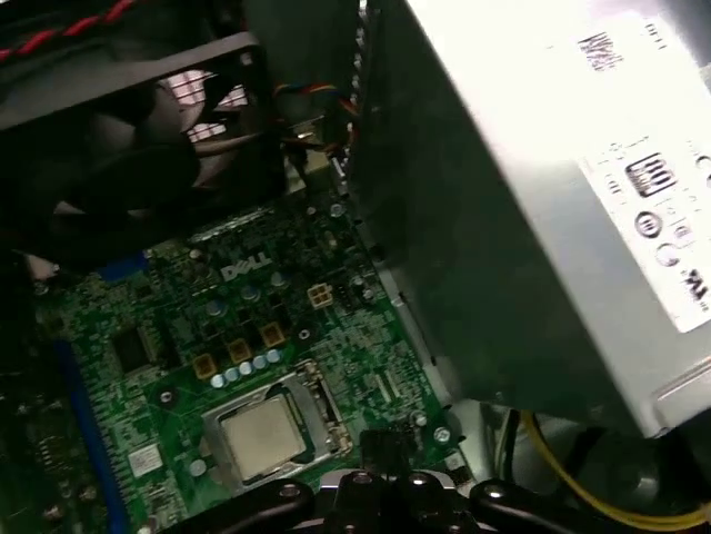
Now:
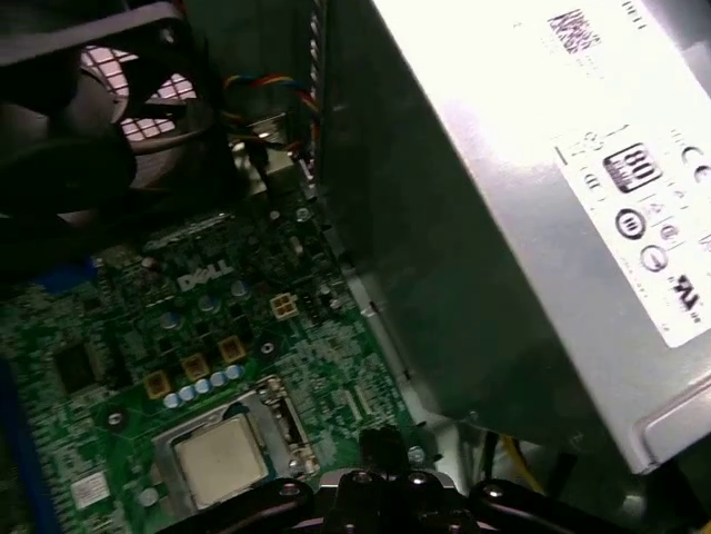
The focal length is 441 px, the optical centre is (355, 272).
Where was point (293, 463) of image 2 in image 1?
[329, 440]
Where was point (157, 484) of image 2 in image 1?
[205, 456]
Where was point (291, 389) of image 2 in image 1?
[326, 373]
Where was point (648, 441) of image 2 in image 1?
[660, 410]
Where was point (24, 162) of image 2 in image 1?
[113, 167]
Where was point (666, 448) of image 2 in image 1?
[676, 416]
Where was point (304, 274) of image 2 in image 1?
[338, 266]
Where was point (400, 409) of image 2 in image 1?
[427, 393]
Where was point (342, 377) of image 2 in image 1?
[373, 362]
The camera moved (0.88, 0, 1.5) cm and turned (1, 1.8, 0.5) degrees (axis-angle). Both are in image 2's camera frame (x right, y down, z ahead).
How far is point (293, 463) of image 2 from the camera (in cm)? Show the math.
Match in image 1: (329, 440)
Lens distortion: small
Corrected for the turn = (329, 440) rotated by (-1, -1.8, -0.5) degrees = (316, 450)
Disparity in x = 316 - 293 = 23 px
Pixels from centre = 316 - 355 = -39 px
Depth = (focal length * move right - pixels from centre * move ahead) / disparity = (441 * 0.88 - (-39) * 1.5) / 23 = (388.08 - (-58.5)) / 23 = 446.58 / 23 = 19.4 cm
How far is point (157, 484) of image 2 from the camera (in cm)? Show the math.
Match in image 1: (205, 456)
Lens distortion: small
Corrected for the turn = (205, 456) rotated by (-1, -1.8, -0.5) degrees = (190, 469)
Disparity in x = 190 - 157 = 33 px
Pixels from centre = 190 - 355 = -165 px
Depth = (focal length * move right - pixels from centre * move ahead) / disparity = (441 * 0.88 - (-165) * 1.5) / 33 = (388.08 - (-247.5)) / 33 = 635.58 / 33 = 19.3 cm
